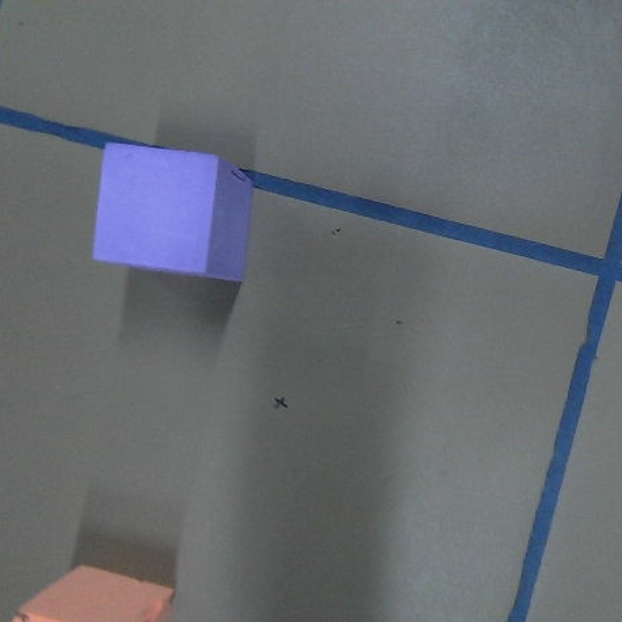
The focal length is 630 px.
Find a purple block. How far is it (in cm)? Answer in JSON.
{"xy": [174, 209], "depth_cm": 31.3}
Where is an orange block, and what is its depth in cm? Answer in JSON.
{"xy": [95, 609], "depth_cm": 32.9}
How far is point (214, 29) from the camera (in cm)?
37.2
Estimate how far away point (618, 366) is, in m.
0.360
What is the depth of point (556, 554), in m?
0.362
